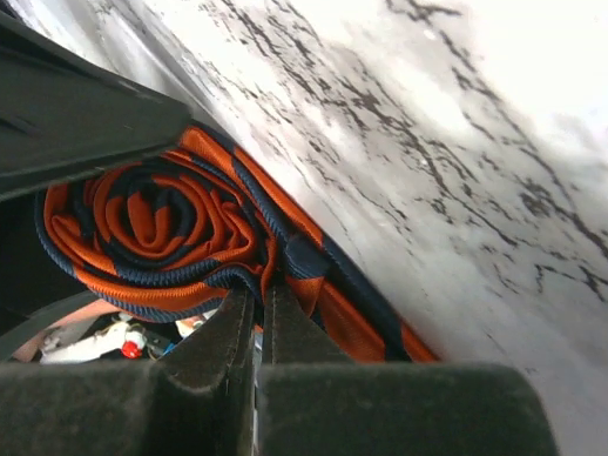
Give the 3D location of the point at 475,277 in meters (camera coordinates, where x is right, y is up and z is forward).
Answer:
(0.027, -0.008, 0.074)

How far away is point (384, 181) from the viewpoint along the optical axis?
0.078m

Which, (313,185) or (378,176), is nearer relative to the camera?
(378,176)

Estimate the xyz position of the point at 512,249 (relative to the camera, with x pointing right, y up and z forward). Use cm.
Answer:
(2.8, -0.3, 6.3)

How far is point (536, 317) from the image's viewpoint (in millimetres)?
68

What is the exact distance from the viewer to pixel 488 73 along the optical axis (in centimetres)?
4.8

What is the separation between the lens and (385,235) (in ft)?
0.294

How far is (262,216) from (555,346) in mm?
79

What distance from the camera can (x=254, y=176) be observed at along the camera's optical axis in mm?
123

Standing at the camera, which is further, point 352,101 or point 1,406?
point 352,101

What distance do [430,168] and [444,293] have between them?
0.029 meters

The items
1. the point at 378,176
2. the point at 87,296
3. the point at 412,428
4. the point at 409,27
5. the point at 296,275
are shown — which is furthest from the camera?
the point at 87,296

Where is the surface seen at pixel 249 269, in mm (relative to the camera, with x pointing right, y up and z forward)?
(-15, -11, 125)

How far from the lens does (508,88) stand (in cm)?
4.8

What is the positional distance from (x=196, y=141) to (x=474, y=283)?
0.090 m

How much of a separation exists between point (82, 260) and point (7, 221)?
0.062 meters

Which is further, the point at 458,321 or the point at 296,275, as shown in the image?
the point at 296,275

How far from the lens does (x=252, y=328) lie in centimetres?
10.1

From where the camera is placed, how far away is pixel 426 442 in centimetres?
3.1

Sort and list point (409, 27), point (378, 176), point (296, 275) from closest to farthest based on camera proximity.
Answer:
point (409, 27), point (378, 176), point (296, 275)

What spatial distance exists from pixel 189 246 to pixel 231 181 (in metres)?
0.023

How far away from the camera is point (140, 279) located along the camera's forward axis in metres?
0.132

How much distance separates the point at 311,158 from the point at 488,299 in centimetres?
4.3
